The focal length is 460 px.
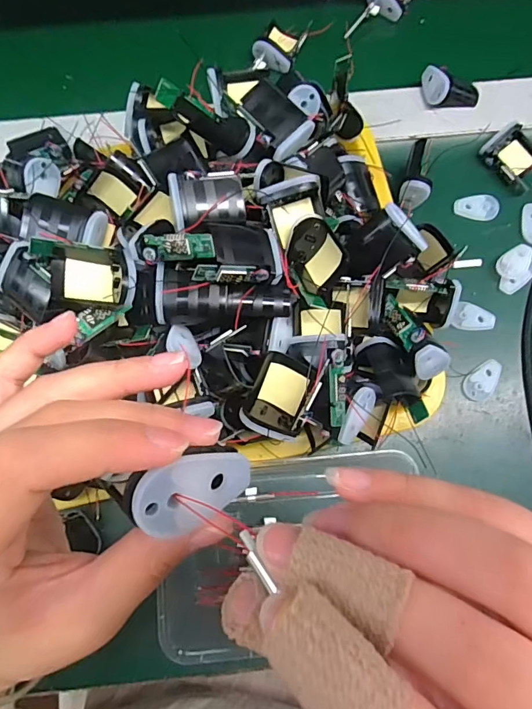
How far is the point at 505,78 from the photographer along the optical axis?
0.41 metres

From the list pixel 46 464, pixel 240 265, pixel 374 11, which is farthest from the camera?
pixel 374 11

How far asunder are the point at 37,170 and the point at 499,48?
41.1 cm

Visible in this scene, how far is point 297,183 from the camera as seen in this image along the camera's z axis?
0.27 m

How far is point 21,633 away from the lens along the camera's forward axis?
130 millimetres

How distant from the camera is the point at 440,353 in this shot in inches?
10.94

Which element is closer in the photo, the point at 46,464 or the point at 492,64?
the point at 46,464

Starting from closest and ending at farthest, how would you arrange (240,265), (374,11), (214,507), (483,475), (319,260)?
(214,507), (240,265), (319,260), (483,475), (374,11)

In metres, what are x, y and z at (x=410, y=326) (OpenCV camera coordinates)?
(0.088, -0.017, 0.281)

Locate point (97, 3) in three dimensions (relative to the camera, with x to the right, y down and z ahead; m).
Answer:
(-0.223, -0.465, 0.611)

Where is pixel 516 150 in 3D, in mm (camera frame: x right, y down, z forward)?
(211, -171, 388)

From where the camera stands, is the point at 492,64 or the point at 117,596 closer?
the point at 117,596

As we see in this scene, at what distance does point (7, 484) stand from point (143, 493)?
0.03 meters

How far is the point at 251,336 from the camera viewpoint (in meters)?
0.28

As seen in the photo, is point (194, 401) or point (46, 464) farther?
point (194, 401)

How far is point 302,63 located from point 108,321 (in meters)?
0.32

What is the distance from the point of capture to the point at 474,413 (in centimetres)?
35.4

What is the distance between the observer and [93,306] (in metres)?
0.26

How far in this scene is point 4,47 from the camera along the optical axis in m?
0.44

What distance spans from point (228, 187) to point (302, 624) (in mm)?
236

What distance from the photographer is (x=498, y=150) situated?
382 millimetres

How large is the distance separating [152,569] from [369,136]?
0.34 metres
